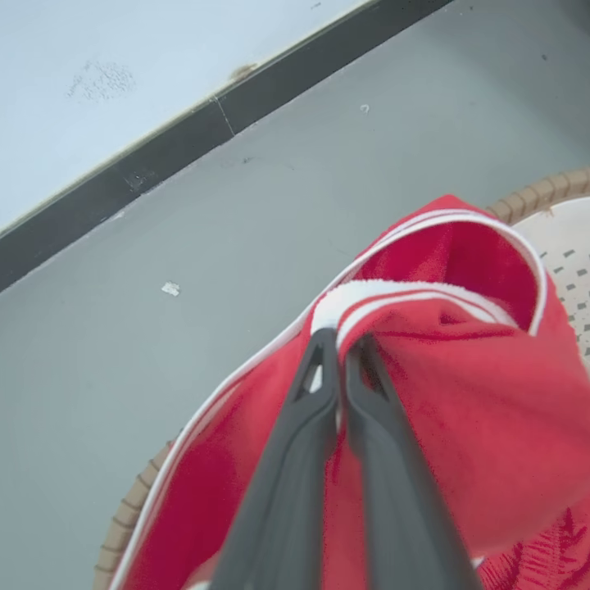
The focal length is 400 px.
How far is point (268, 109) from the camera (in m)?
0.39
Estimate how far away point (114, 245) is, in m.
0.37
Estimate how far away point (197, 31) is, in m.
0.30
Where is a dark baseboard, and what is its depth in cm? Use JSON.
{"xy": [70, 213], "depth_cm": 35.1}
